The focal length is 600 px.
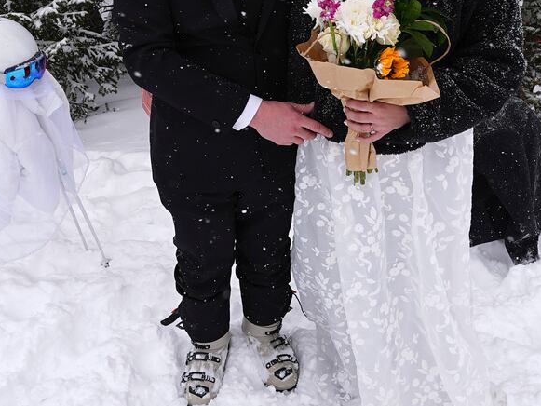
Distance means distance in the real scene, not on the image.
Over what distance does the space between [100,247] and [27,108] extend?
39.0 inches

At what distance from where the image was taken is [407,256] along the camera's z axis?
2.53m

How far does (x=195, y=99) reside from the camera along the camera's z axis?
2237 millimetres

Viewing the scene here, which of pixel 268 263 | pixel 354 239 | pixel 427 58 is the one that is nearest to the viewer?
pixel 427 58

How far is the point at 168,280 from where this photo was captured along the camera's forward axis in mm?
3853

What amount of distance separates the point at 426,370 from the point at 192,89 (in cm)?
153

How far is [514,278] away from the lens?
3.81m

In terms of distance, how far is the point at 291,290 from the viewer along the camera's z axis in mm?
3210

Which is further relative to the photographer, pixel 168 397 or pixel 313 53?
pixel 168 397

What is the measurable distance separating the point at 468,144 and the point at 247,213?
3.43ft

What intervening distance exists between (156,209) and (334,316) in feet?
7.12

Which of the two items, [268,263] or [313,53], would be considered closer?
[313,53]

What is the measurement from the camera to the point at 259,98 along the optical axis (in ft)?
7.41

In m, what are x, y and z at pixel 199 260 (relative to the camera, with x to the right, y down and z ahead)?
(-0.32, 0.24, 2.83)

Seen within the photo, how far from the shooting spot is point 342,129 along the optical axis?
2.28 meters

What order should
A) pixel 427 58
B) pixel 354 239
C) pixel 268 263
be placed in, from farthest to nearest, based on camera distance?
pixel 268 263 → pixel 354 239 → pixel 427 58

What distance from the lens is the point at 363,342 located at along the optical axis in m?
2.63

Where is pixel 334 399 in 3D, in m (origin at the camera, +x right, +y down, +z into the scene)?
(0.31, 0.90, 3.11)

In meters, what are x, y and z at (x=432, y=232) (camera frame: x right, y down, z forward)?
(0.65, 0.10, 2.46)

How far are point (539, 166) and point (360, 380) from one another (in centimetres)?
234

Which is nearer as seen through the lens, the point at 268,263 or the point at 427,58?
the point at 427,58

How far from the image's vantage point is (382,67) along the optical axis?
1863 millimetres

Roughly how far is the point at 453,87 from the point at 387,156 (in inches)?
15.7
